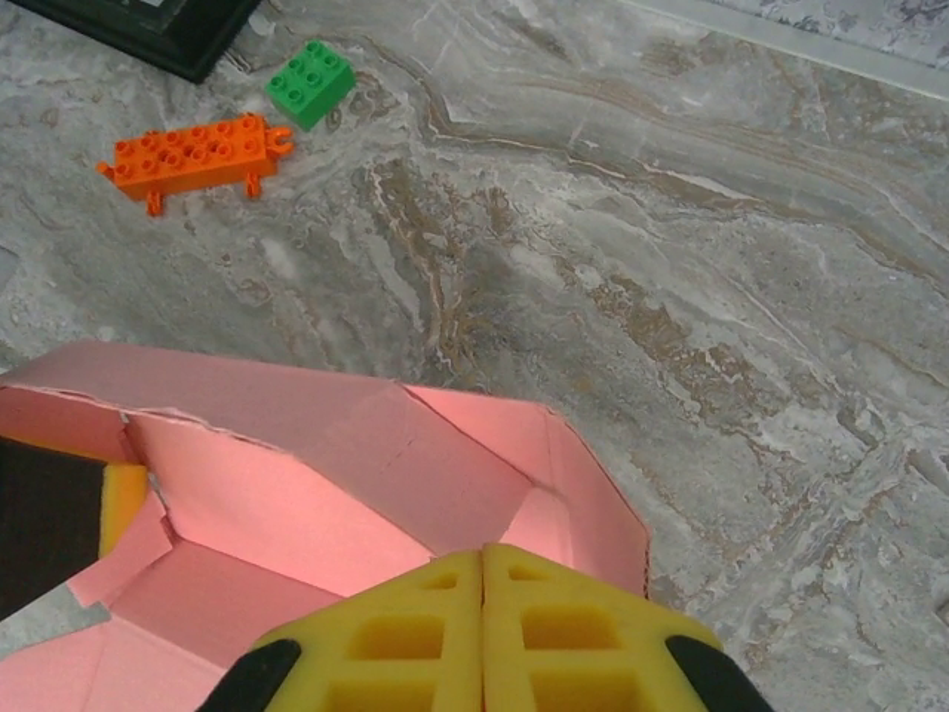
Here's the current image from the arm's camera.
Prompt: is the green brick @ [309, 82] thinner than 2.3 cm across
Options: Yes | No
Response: No

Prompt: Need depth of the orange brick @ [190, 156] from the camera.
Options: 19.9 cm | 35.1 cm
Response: 35.1 cm

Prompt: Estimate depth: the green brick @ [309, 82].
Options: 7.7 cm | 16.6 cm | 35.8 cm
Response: 35.8 cm

